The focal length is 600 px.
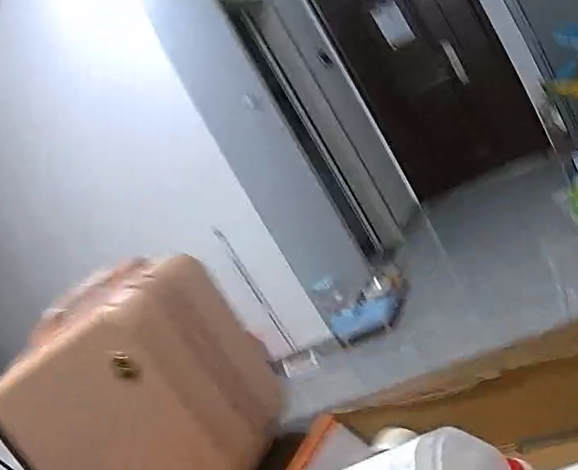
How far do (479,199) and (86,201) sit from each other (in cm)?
270.9

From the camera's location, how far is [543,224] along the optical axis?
303.0 cm

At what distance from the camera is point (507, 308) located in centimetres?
235.4

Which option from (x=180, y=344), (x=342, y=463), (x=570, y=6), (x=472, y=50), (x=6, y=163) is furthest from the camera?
(x=472, y=50)

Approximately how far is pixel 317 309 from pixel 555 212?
1424mm

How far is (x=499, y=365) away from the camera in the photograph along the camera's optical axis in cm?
51.0

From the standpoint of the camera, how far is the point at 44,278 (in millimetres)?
3522

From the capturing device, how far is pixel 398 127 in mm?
4738

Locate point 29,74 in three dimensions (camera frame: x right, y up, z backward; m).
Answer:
(-1.495, 0.948, -3.090)

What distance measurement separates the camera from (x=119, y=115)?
2.963 metres

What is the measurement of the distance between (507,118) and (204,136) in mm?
2630

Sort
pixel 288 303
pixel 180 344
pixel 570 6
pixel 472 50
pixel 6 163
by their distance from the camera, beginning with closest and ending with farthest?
pixel 180 344, pixel 570 6, pixel 288 303, pixel 6 163, pixel 472 50

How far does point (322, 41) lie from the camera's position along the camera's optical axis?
15.386 feet

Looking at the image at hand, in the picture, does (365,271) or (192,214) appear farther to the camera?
(365,271)

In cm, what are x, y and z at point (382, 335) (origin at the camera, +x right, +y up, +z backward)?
(46.1, -49.6, -289.5)

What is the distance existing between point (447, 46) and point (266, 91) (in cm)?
169.0

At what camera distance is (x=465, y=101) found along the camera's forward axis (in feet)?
14.677

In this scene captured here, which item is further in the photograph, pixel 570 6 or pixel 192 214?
pixel 192 214

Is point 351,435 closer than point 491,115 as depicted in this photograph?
Yes

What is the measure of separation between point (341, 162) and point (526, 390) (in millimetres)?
3746

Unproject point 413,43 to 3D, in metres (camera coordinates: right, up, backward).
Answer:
(0.899, 1.530, -4.483)

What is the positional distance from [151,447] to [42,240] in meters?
3.177

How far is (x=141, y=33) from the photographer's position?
2.781 m
